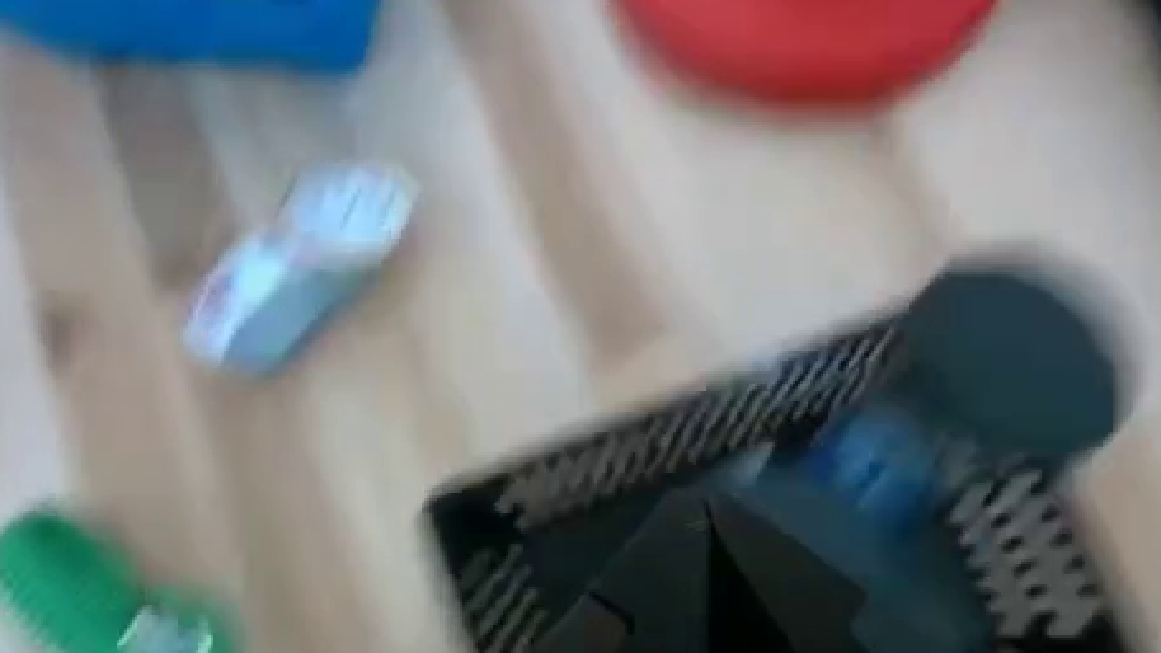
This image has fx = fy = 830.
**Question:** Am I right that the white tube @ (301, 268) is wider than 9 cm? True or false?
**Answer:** False.

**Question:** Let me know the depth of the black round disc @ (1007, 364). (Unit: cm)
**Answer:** Maybe 16.3 cm.

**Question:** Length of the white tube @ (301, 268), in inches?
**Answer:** Roughly 3.4 in.

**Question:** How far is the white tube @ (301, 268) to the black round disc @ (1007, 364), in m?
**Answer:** roughly 0.201 m

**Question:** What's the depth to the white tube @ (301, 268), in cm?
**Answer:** Maybe 25.5 cm.

